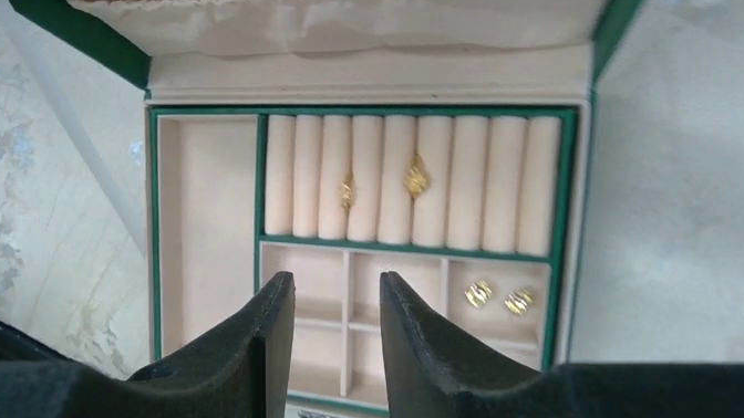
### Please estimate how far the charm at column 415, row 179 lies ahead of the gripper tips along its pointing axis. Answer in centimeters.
8.0 centimeters

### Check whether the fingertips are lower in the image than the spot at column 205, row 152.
Yes

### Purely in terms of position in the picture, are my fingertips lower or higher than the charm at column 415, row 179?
Lower

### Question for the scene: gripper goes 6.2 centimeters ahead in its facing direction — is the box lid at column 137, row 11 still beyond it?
Yes

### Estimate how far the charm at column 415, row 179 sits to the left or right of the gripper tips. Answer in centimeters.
Right: 3.7 centimeters

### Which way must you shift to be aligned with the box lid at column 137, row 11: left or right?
Left

